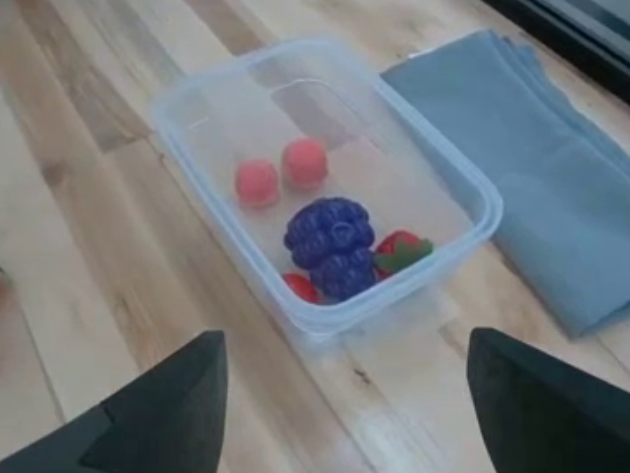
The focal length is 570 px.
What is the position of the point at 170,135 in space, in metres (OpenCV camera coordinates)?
(-0.077, -0.053, 0.302)

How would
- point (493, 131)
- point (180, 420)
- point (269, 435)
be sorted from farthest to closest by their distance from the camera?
1. point (493, 131)
2. point (269, 435)
3. point (180, 420)

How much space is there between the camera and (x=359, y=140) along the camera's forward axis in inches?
16.50

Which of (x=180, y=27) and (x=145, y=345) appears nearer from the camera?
(x=145, y=345)

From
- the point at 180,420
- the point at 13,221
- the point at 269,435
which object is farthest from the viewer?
the point at 13,221

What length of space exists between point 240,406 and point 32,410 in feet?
0.363

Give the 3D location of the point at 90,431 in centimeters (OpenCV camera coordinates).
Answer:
(-2.6, 2.3, 6.5)

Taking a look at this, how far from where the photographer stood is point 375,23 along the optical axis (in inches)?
19.76

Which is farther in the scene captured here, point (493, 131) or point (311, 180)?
point (493, 131)

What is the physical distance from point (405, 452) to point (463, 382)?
52 mm

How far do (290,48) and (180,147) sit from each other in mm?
98

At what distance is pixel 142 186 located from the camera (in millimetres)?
389

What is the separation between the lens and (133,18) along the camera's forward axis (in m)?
0.502

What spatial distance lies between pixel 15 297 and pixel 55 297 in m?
0.025

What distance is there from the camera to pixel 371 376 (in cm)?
31.3

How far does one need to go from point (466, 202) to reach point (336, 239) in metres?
0.069

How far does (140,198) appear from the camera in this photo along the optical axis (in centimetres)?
38.3

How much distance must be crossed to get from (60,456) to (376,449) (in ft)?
0.828

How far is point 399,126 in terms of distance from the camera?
32.0cm

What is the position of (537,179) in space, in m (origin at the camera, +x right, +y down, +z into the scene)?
(0.147, -0.038, 0.387)

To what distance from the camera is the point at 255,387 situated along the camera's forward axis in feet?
1.010

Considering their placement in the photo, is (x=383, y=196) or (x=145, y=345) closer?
(x=145, y=345)

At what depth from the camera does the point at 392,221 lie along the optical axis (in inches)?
14.84
